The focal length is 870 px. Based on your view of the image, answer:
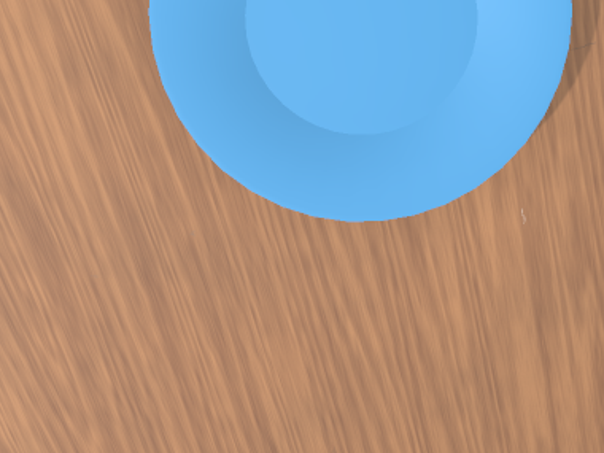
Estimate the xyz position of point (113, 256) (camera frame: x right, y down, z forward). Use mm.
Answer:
(-94, 15, 448)

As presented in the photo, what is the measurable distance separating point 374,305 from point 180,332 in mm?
103

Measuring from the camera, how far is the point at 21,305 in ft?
1.518

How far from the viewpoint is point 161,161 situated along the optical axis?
425mm

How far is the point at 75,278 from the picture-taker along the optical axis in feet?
1.491

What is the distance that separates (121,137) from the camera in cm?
42.1

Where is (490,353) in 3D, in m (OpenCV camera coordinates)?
(0.101, 0.069, 0.462)

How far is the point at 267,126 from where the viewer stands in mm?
405

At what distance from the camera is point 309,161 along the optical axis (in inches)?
16.13

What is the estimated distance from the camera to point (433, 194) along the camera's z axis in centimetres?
40.9

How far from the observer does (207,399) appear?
483 mm
